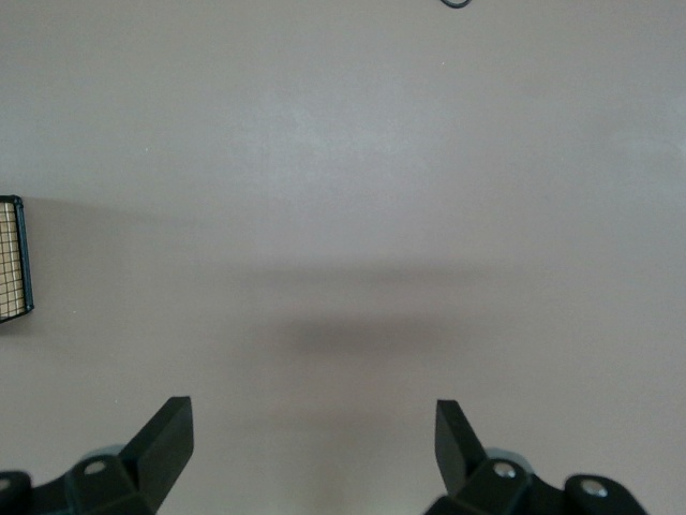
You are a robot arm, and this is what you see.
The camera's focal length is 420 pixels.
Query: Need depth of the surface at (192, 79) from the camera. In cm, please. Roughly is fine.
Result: Roughly 52 centimetres.
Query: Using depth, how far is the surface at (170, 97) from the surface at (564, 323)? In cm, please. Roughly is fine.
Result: About 61 centimetres.
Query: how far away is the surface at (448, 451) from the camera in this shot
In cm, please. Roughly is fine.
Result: It's 13 centimetres away.
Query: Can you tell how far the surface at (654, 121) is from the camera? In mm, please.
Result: 536 millimetres from the camera.
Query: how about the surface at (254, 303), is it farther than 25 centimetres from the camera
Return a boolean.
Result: True
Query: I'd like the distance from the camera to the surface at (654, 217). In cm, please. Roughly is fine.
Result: About 55 centimetres from the camera.
